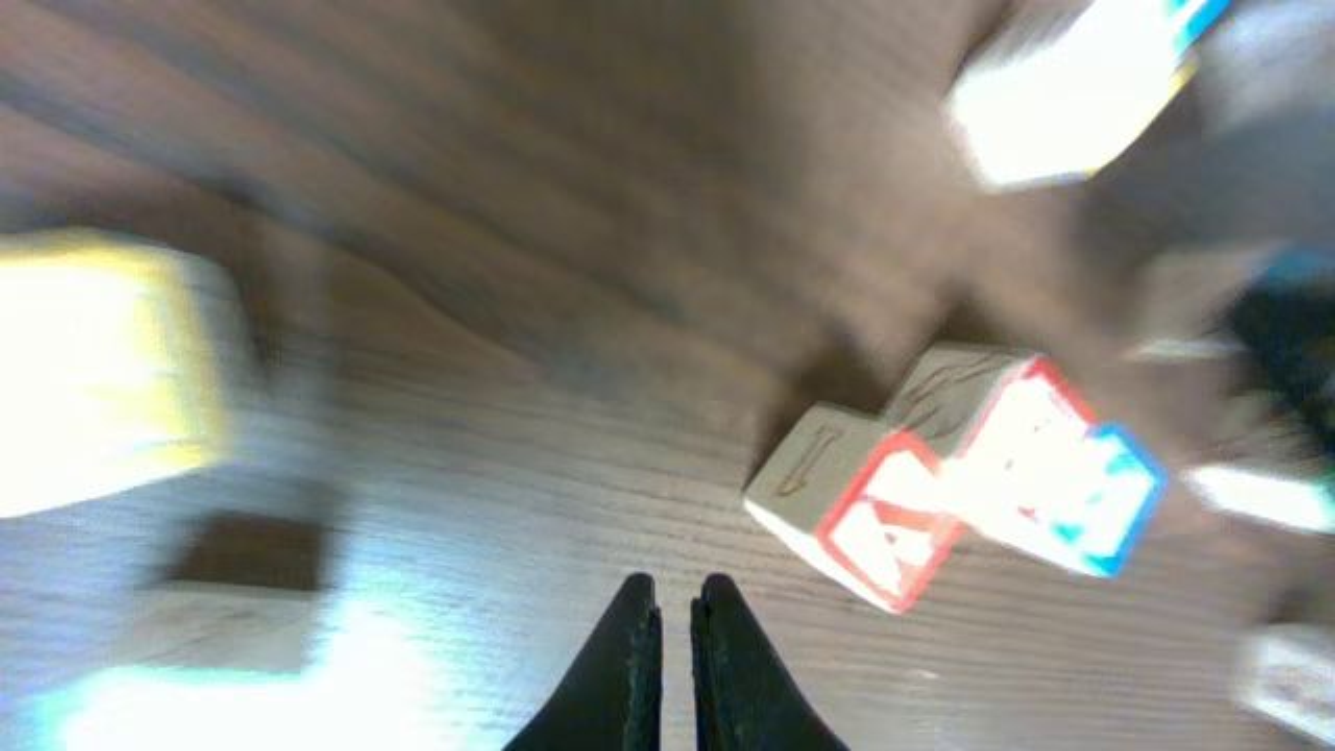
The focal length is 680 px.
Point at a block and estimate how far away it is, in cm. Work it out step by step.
Location: (845, 489)
Endpoints: (783, 440), (941, 559)
Size in pixels = sqrt((941 - 783)^2 + (559 - 440)^2) = 198 px
True size ≈ 4.3 cm
Distance from the camera = focal length * true size / size in pixels = 680 * 4.3 / 198 = 14.8 cm
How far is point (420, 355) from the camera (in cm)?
12.9
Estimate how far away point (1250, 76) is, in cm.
20.1
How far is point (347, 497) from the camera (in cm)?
12.7
